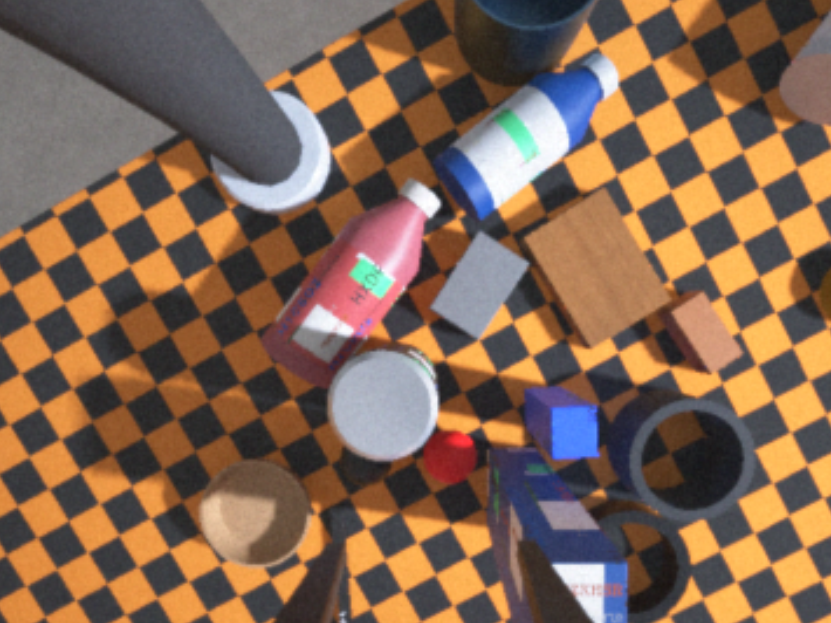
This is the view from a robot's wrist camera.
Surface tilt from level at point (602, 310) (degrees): 0 deg
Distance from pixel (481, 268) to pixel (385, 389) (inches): 6 inches
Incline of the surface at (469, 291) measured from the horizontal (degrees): 0 deg
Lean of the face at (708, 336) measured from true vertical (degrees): 90 deg
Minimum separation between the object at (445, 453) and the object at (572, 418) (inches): 2 inches
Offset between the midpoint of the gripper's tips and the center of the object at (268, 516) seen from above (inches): 6 inches
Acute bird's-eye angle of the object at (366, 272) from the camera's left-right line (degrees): 52 deg
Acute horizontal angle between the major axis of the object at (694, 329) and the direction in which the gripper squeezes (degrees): 56 deg
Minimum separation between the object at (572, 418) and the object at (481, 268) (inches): 2 inches
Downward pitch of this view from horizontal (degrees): 87 deg
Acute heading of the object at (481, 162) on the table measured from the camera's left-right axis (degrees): 38 deg
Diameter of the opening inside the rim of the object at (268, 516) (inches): 3 inches
